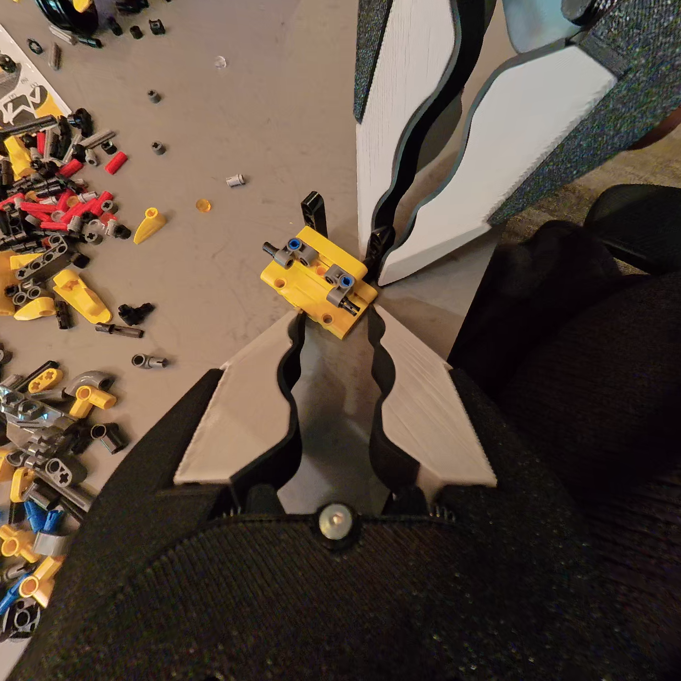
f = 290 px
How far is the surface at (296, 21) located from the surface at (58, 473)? About 32.2 cm.
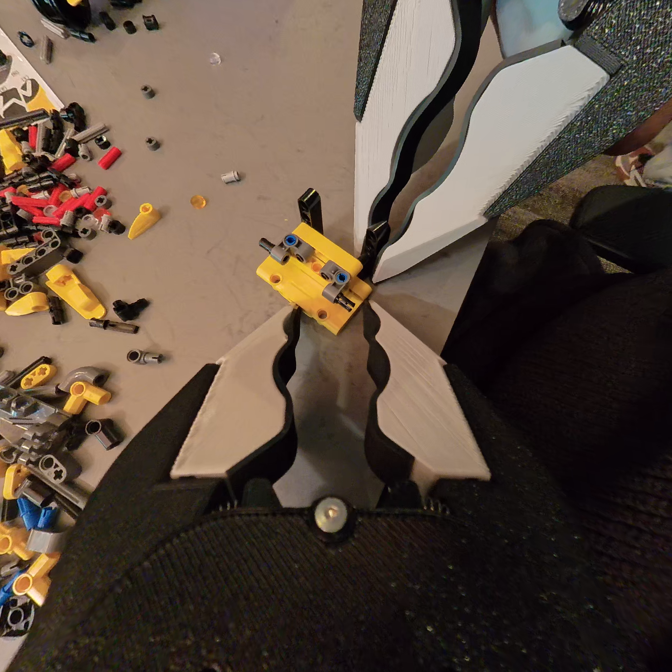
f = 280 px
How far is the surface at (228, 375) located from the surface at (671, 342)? About 20.4 cm.
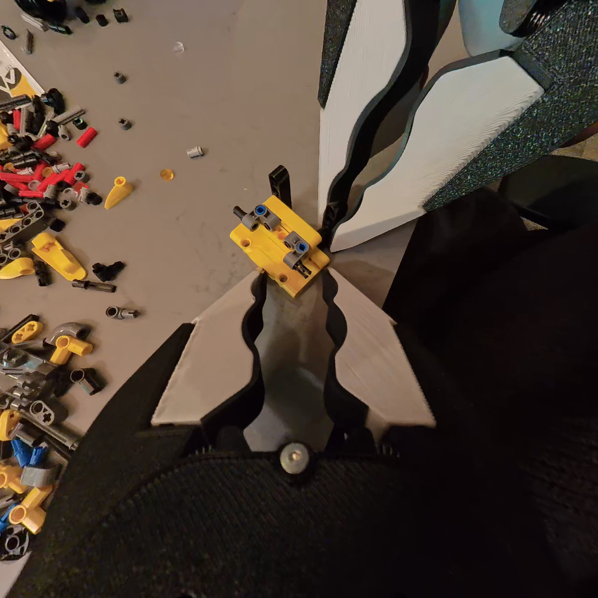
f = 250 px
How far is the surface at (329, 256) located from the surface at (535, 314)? About 12.3 cm.
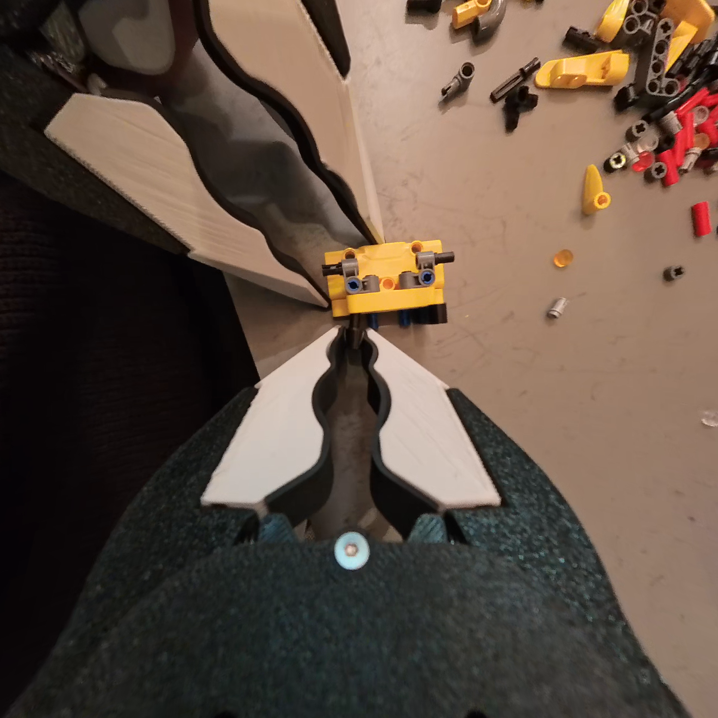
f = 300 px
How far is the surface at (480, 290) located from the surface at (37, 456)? About 22.2 cm.
